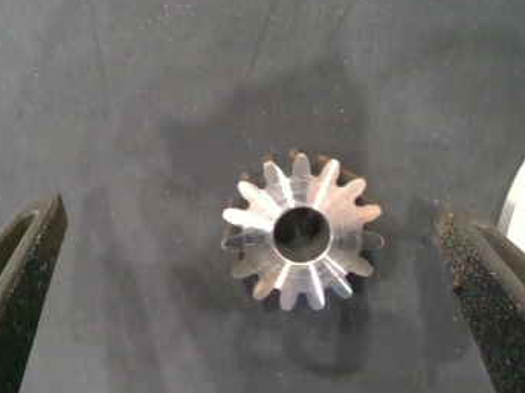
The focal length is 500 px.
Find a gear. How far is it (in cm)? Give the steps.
Pixel: (298, 236)
Edges: (298, 152), (305, 294)
Size in pixels = √((305 - 298)² + (294 - 152)²) = 142 px
Real size ≈ 3.8 cm
Distance from the camera = focal length × real size / size in pixels = 500 × 3.8 / 142 = 13.4 cm
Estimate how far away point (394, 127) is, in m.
0.148
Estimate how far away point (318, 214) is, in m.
0.133
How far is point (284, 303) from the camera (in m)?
0.136
